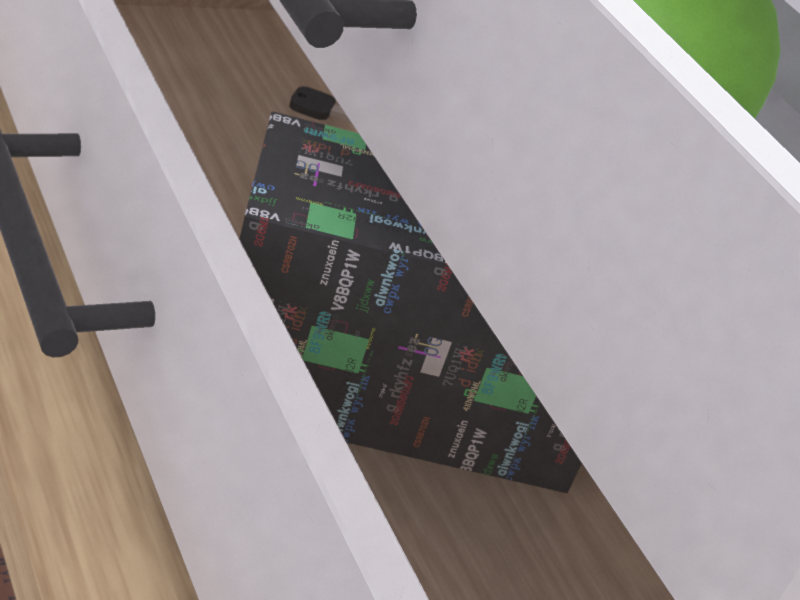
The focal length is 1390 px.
Comparing the surface at <190, 541> and the key at <316, 104>, the more distant object is the key at <316, 104>.
From the camera's viewpoint, the farther of the surface at <35, 216> and the surface at <214, 224> is the surface at <35, 216>.
Looking through the camera, the surface at <198, 241> is about 378 mm away.
Between the surface at <386, 204> and the surface at <240, 208>, the lens is nearest to the surface at <386, 204>.
The surface at <81, 407> is at a depth of 460 mm.
